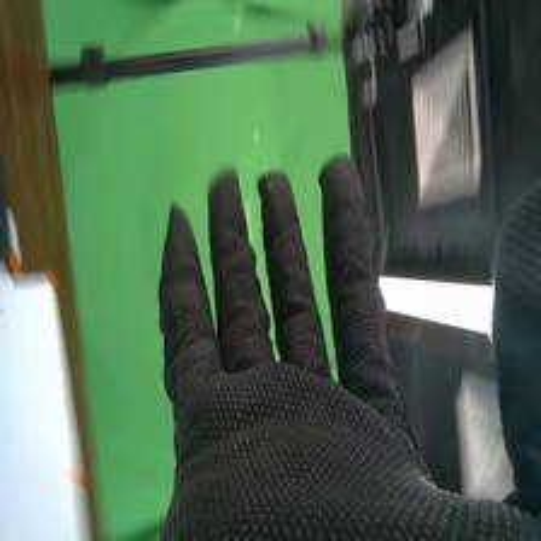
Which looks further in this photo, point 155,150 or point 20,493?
point 155,150

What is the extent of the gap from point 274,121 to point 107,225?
0.792 metres

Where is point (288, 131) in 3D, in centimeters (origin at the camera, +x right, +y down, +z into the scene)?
(7.7, -38.1, 135.4)

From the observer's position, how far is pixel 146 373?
116.9cm

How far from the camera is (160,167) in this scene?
47.51 inches

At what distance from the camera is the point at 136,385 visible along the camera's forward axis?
1.156 metres

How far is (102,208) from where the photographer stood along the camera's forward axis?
1.144 meters

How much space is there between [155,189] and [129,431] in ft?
1.936

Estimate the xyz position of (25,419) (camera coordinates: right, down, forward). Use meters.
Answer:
(-0.283, 0.097, 0.309)

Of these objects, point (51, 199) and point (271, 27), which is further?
point (271, 27)

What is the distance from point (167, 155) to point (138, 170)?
0.127 metres

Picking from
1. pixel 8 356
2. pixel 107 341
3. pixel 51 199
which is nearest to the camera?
pixel 8 356

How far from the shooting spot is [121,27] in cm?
117.7

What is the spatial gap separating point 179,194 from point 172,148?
0.393 ft

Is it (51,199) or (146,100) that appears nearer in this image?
(51,199)

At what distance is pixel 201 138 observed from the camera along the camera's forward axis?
125.3cm

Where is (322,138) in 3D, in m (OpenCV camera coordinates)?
(0.252, -0.372, 1.394)

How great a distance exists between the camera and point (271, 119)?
133.6 centimetres

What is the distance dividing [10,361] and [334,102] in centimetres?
137.9

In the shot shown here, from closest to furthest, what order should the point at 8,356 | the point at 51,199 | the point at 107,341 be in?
1. the point at 8,356
2. the point at 51,199
3. the point at 107,341

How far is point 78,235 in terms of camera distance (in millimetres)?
1119

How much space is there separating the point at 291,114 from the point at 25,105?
113.1 cm

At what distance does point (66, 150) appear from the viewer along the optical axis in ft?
3.657
